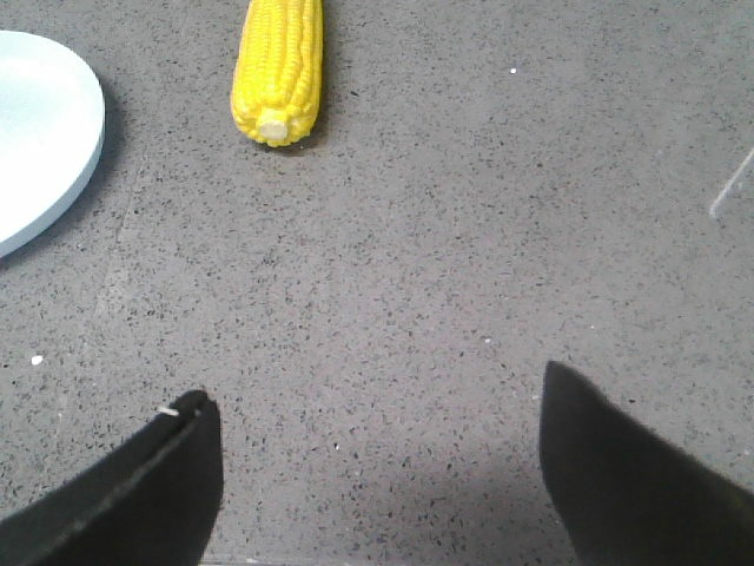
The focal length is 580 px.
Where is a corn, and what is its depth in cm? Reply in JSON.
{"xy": [278, 65], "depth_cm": 32.4}
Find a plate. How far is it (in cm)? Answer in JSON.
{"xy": [51, 91], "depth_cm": 36.9}
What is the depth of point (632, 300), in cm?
29.9
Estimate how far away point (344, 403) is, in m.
0.272
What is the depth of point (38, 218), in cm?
30.5
